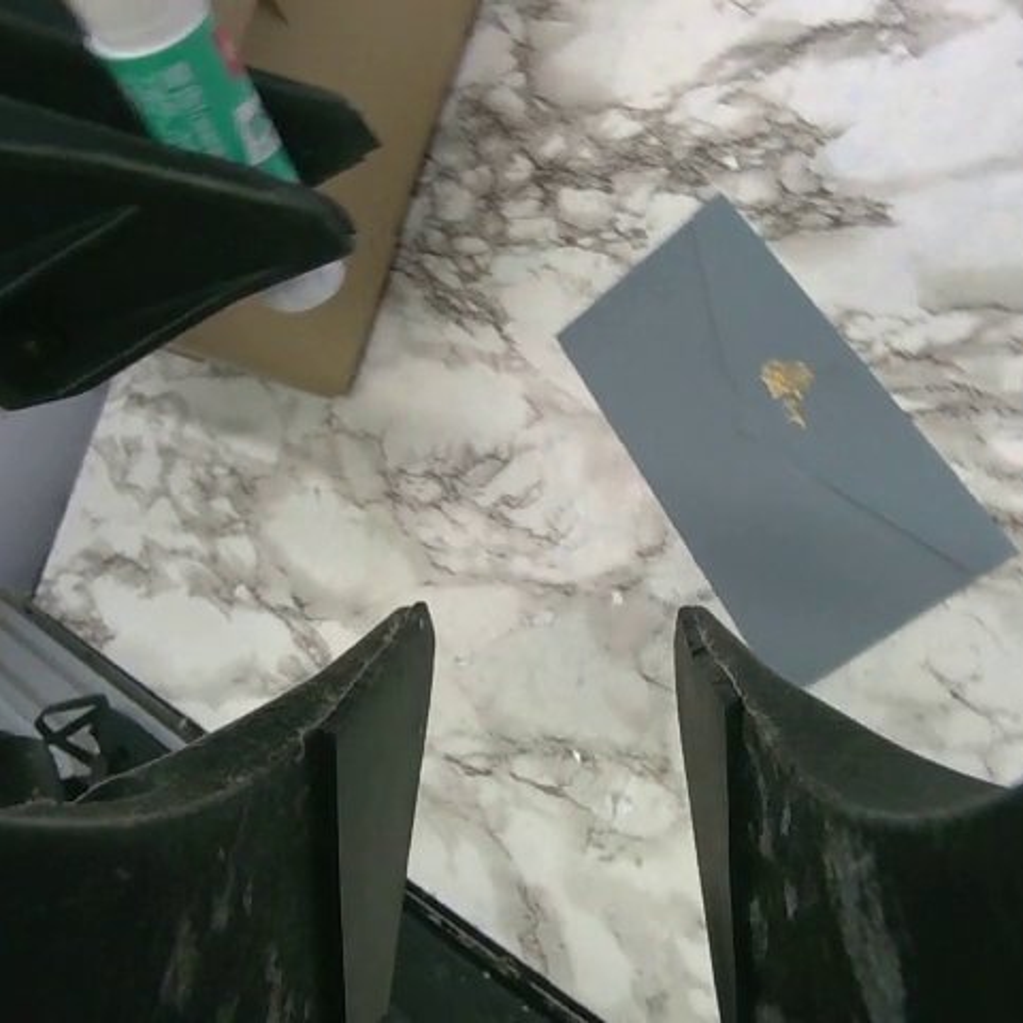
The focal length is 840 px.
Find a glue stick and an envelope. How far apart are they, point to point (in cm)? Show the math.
Glue stick: at (167, 54), depth: about 13.2 cm
Envelope: at (817, 510), depth: about 36.0 cm
Difference in the image plane: about 18.2 cm
Depth difference = 36.0 - 13.2 = 22.8 cm
Distance = sqrt(difference in the image plane^2 + depth difference^2) = sqrt(18.2^2 + 22.8^2) = 29.2 cm
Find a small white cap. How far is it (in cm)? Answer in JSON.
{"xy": [310, 288], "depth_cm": 17.9}
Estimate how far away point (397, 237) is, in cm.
51.5
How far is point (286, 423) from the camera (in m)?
0.54
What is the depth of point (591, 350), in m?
0.43
